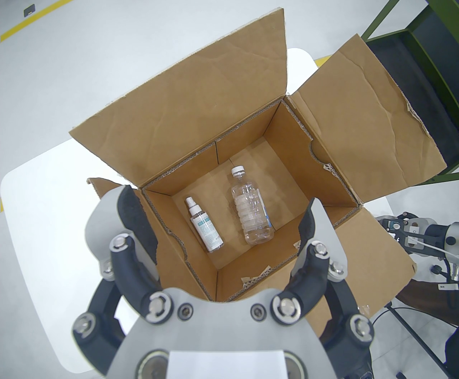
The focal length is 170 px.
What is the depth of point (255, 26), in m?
0.200
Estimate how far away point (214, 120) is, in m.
0.264
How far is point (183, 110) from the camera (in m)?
0.229
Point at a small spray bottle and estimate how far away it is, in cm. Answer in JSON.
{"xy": [204, 224], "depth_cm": 39.1}
